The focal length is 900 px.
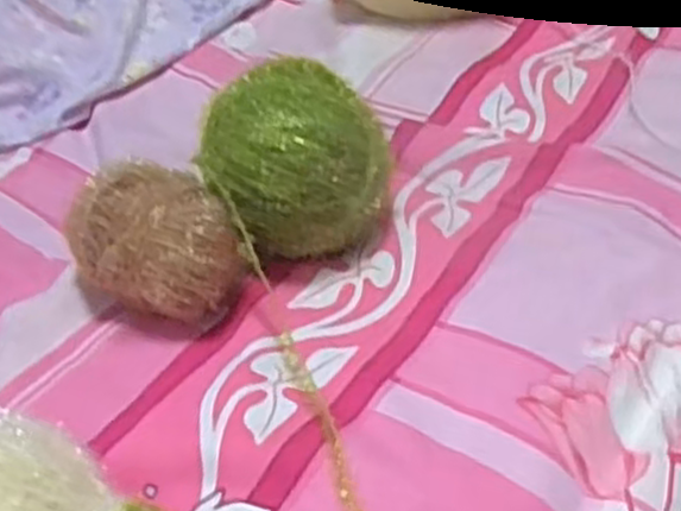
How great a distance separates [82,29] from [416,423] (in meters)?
0.417

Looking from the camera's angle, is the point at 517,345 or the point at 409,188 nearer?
the point at 517,345

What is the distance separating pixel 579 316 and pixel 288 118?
17.9cm

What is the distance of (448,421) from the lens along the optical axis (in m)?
0.419

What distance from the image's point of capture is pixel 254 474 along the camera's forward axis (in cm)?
39.8

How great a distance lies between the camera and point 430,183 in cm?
54.5

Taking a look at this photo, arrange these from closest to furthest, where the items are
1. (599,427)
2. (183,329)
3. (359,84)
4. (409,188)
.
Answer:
(599,427)
(183,329)
(409,188)
(359,84)

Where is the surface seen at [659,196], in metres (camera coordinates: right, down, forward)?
(0.184, -0.034, 0.523)

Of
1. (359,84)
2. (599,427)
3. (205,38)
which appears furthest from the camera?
(205,38)

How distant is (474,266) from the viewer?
1.607 feet

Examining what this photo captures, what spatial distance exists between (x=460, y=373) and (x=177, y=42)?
0.367 m

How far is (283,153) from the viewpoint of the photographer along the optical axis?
0.450 m

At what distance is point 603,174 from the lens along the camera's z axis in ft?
1.756

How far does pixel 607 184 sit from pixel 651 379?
13.3cm

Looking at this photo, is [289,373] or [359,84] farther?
[359,84]

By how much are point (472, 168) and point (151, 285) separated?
0.214 meters

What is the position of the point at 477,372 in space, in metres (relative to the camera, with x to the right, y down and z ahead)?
(0.067, 0.057, 0.440)

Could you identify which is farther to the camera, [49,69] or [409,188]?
[49,69]

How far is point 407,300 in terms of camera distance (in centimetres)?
47.9

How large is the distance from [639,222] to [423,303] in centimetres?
13.0

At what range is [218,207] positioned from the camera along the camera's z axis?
448 millimetres

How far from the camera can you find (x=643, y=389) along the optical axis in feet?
1.443

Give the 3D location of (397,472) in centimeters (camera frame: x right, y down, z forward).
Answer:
(2.5, 9.5, 39.5)
